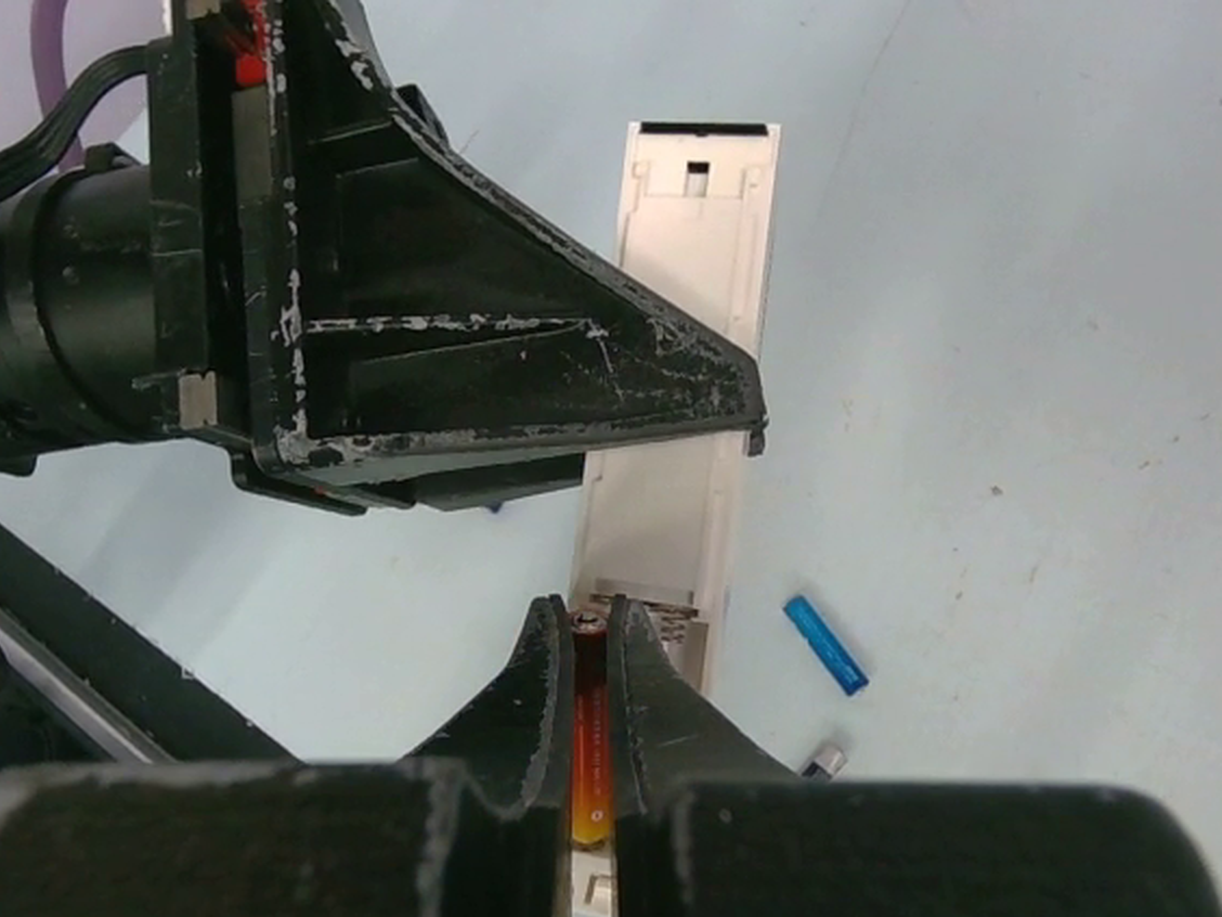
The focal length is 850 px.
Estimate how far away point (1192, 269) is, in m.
0.35
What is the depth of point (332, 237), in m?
0.16
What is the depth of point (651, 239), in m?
0.16
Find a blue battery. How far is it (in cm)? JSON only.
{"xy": [839, 662], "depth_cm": 32.7}
